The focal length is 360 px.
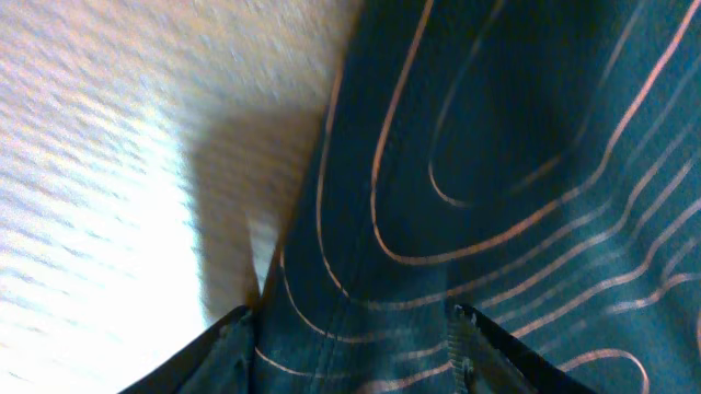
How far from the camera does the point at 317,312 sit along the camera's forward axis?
0.312 ft

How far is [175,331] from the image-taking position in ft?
0.30

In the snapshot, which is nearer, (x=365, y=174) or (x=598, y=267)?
(x=365, y=174)

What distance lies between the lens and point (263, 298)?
0.304 ft

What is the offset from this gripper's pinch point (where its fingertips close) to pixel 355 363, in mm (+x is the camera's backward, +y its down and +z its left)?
(-6, 14, -2)

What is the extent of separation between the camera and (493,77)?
0.08m

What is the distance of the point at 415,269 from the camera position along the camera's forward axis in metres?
0.10

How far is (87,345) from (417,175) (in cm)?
9.6

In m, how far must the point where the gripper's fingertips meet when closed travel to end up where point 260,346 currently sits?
0.03

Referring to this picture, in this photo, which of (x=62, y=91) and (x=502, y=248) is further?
(x=502, y=248)

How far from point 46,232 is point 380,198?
0.258 ft

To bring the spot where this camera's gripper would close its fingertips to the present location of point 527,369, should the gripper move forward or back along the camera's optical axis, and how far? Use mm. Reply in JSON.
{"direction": "back", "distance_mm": 36}

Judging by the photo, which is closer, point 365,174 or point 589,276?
point 365,174

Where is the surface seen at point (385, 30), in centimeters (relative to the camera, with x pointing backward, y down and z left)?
(-7.6, -3.6, -0.7)

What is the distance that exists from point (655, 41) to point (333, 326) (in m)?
0.11

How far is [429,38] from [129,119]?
0.07m

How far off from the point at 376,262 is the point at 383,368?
0.112ft

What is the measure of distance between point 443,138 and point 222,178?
53 mm

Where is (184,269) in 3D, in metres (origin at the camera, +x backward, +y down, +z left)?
(-0.088, 0.018, 0.042)

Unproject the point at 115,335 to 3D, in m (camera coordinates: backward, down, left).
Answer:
(-0.092, 0.036, 0.062)

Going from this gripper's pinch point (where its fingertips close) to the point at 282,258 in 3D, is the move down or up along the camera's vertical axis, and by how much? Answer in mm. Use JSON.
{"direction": "up", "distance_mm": 18}

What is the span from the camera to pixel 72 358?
0.09m

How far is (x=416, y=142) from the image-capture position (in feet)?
0.28

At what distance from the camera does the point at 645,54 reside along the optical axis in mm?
86

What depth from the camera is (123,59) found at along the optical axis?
0.239 feet
